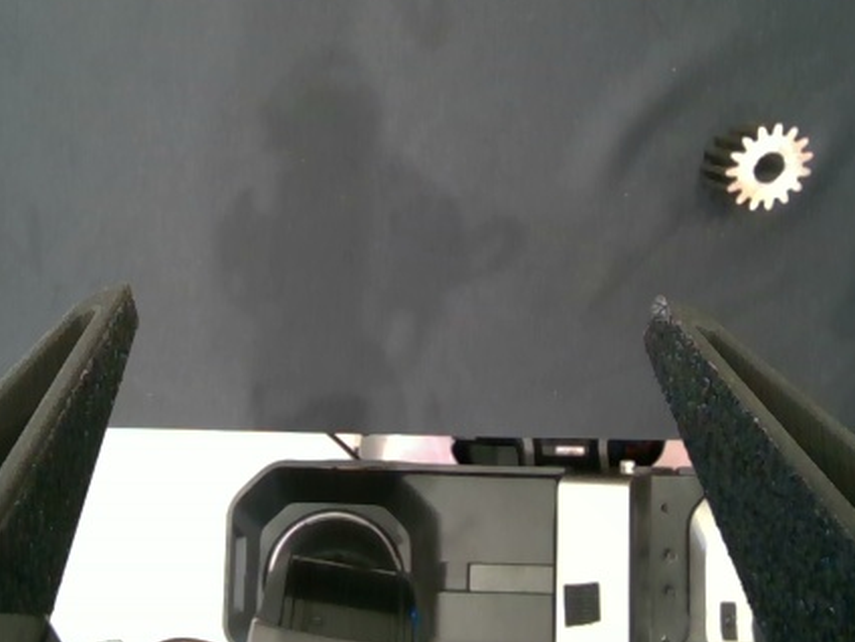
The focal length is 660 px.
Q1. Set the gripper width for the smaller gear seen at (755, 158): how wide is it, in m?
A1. 0.046m.

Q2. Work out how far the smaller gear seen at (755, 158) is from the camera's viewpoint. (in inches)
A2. 12.7in.

